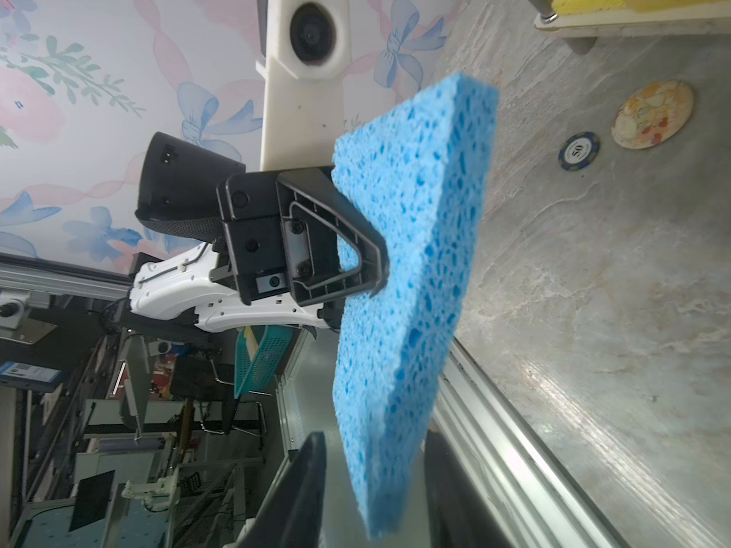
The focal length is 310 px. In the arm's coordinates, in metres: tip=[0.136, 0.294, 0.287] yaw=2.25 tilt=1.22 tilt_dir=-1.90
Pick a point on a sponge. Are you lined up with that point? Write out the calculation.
Sponge: pixel (410, 260)
Going straight down, the gripper lands at: (663, 435)
Offset right in the picture ≈ 0.032 m, ignoring height (the point only appears left of the landing spot because of the viewpoint)
Offset up in the picture ≈ 0.045 m
Picture right, in the arm's axes = (cos(yaw), sin(yaw)) = (cos(2.25), sin(2.25)) = (-0.628, 0.778)
Picture up, in the arm's axes = (-sin(yaw), cos(yaw)) = (-0.778, -0.628)
Move = offset right × picture right + offset up × picture up = 0.032 × (-0.628, 0.778) + 0.045 × (-0.778, -0.628) = (-0.055, -0.003) m
Goal = tip + move = (0.136, 0.294) + (-0.055, -0.003) = (0.081, 0.291) m
Distance to move = √((-0.055)² + (-0.003)²) = 0.055 m
Lined up (within 0.02 m)? 0.055 ≥ 0.02, so no
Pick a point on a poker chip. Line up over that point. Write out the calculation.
Poker chip: pixel (579, 151)
Going straight down, the gripper lands at: (663, 435)
Offset right in the picture ≈ 0.016 m, ignoring height (the point only appears left of the landing spot because of the viewpoint)
Offset up in the picture ≈ 0.260 m
Picture right, in the arm's axes = (cos(yaw), sin(yaw)) = (cos(2.25), sin(2.25)) = (-0.628, 0.778)
Picture up, in the arm's axes = (-sin(yaw), cos(yaw)) = (-0.778, -0.628)
Move = offset right × picture right + offset up × picture up = 0.016 × (-0.628, 0.778) + 0.260 × (-0.778, -0.628) = (-0.212, -0.151) m
Goal = tip + move = (0.136, 0.294) + (-0.212, -0.151) = (-0.076, 0.143) m
Distance to move = √((-0.212)² + (-0.151)²) = 0.260 m
Already lined up (within 0.02 m)? 0.260 ≥ 0.02, so no
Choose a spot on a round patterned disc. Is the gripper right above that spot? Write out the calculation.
Round patterned disc: pixel (652, 113)
Going straight down, the gripper lands at: (663, 435)
Offset right in the picture ≈ 0.077 m, ignoring height (the point only appears left of the landing spot because of the viewpoint)
Offset up in the picture ≈ 0.246 m
Picture right, in the arm's axes = (cos(yaw), sin(yaw)) = (cos(2.25), sin(2.25)) = (-0.628, 0.778)
Picture up, in the arm's axes = (-sin(yaw), cos(yaw)) = (-0.778, -0.628)
Move = offset right × picture right + offset up × picture up = 0.077 × (-0.628, 0.778) + 0.246 × (-0.778, -0.628) = (-0.240, -0.095) m
Goal = tip + move = (0.136, 0.294) + (-0.240, -0.095) = (-0.104, 0.199) m
Distance to move = √((-0.240)² + (-0.095)²) = 0.258 m
Lined up (within 0.02 m)? 0.258 ≥ 0.02, so no
